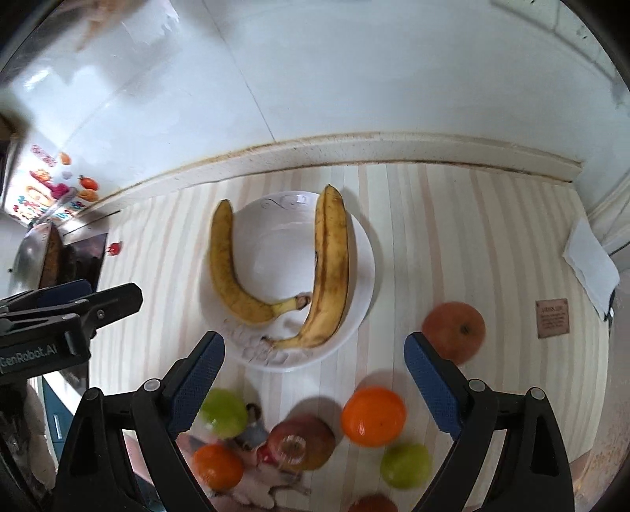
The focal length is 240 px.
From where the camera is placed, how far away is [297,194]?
0.290 metres

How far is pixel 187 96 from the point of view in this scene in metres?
0.216

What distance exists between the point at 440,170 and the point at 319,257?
224 millimetres

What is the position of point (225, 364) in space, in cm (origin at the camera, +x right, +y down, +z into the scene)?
(-10.9, 12.0, 27.2)

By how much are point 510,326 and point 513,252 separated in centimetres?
9.6

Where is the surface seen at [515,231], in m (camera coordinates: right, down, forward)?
(0.274, -0.049, 0.242)

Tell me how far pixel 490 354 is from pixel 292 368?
0.222m

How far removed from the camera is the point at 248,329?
27.2 cm

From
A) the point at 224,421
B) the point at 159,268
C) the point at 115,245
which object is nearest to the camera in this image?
the point at 224,421

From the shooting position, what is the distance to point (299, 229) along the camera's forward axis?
297 mm

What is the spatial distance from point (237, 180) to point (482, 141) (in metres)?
0.381

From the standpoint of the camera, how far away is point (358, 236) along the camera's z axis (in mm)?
255

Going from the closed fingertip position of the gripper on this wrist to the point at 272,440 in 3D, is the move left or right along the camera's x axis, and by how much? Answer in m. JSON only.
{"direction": "left", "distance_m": 0.040}

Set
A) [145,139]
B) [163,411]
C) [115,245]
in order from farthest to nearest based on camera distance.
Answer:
[115,245]
[145,139]
[163,411]

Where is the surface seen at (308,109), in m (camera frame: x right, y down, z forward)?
(-0.005, -0.194, 0.252)

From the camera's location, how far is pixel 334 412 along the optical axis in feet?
0.756

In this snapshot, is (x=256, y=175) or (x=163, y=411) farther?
(x=256, y=175)

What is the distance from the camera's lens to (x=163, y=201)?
0.396 meters

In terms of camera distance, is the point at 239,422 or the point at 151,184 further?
the point at 151,184

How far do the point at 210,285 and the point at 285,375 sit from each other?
5.51 inches

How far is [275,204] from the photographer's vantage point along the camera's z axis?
0.301 m

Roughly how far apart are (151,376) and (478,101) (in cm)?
59.2

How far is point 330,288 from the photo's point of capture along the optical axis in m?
0.225

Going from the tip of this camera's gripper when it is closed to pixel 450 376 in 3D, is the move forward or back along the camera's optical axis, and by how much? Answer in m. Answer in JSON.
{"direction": "back", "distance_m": 0.057}

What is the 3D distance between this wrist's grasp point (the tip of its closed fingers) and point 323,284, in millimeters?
99

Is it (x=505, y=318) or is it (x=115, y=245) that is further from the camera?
(x=115, y=245)

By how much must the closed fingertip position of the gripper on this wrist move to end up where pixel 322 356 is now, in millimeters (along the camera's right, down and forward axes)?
(8, 48, 93)
